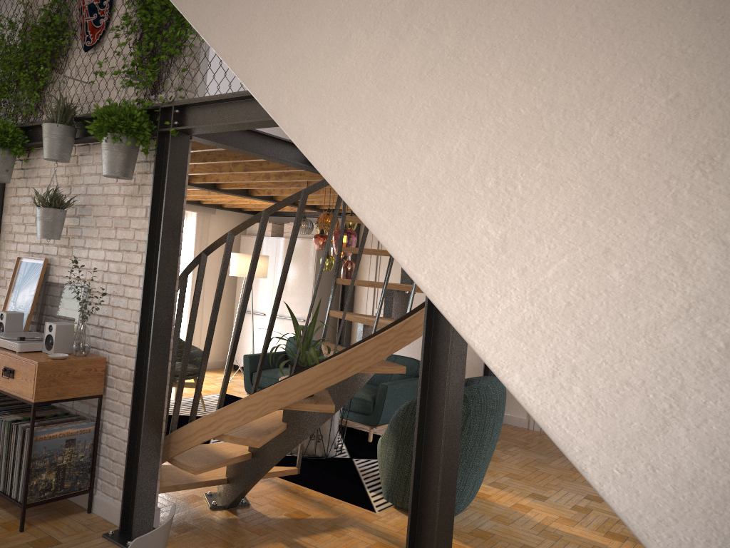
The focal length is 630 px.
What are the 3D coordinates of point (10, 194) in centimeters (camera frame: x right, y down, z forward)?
(-278, -41, 494)

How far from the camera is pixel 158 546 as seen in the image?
1811mm

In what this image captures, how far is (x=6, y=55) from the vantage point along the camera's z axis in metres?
4.88

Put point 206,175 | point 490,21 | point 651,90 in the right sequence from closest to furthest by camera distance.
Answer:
point 651,90
point 490,21
point 206,175

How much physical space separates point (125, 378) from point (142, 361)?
0.91ft

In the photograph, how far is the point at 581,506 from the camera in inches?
188

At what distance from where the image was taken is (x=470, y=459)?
4.19 m

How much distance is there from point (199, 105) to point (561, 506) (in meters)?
3.82

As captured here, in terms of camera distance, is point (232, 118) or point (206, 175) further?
point (206, 175)

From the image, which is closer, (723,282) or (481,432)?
(723,282)

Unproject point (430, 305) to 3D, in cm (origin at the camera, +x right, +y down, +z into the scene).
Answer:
(26, 23, 256)

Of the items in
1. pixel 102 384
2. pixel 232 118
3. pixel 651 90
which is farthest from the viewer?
pixel 102 384

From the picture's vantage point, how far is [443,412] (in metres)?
2.53

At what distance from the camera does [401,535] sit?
13.0 feet

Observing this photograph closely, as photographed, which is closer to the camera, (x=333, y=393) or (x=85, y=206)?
(x=333, y=393)

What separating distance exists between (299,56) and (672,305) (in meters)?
0.40

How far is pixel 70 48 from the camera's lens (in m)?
4.47

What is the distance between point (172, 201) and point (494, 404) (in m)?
2.46

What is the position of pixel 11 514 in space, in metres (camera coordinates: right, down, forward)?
(-2.13, 1.61, 3.81)

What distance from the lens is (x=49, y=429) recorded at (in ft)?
12.1

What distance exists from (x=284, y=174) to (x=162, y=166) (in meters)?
2.00

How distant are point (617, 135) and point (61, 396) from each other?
396 cm

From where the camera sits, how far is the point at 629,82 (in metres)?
0.42
